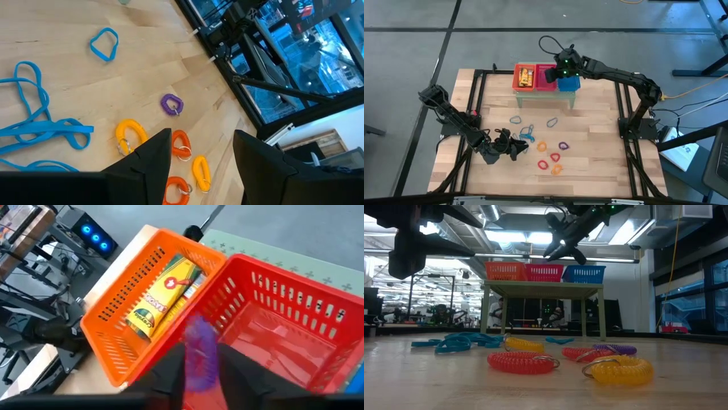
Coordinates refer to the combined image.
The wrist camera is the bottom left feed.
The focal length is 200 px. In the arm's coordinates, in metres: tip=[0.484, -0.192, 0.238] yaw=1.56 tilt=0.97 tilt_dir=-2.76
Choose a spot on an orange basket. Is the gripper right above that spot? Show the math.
Orange basket: at (119, 312)
Spot straight below the gripper: (247, 382)
Error right in the image ≈ -0.138 m
Error up in the image ≈ 0.094 m
Image right, in the arm's axes = (cos(yaw), sin(yaw)) = (cos(1.56), sin(1.56)) = (0.011, 1.000)
Image up, in the arm's axes = (-sin(yaw), cos(yaw)) = (-1.000, 0.011)
Move = error right · image right + error up · image up = -0.138 · (0.011, 1.000) + 0.094 · (-1.000, 0.011) = (-0.096, -0.137) m
Target = tip + move = (0.484, -0.192) + (-0.096, -0.137) = (0.388, -0.329) m
Length of the move = √((-0.096)² + (-0.137)²) = 0.167 m
Lined up (within 0.02 m)? 0.167 ≥ 0.02, so no
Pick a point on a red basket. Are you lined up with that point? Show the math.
Red basket: at (310, 331)
Spot straight below the gripper: (247, 382)
Error right in the image ≈ 0.060 m
Error up in the image ≈ 0.037 m
Image right, in the arm's axes = (cos(yaw), sin(yaw)) = (cos(1.56), sin(1.56)) = (0.011, 1.000)
Image up, in the arm's axes = (-sin(yaw), cos(yaw)) = (-1.000, 0.011)
Move = error right · image right + error up · image up = 0.060 · (0.011, 1.000) + 0.037 · (-1.000, 0.011) = (-0.036, 0.060) m
Target = tip + move = (0.484, -0.192) + (-0.036, 0.060) = (0.448, -0.132) m
Length of the move = √((-0.036)² + 0.060²) = 0.070 m
Lined up (within 0.02 m)? 0.070 ≥ 0.02, so no
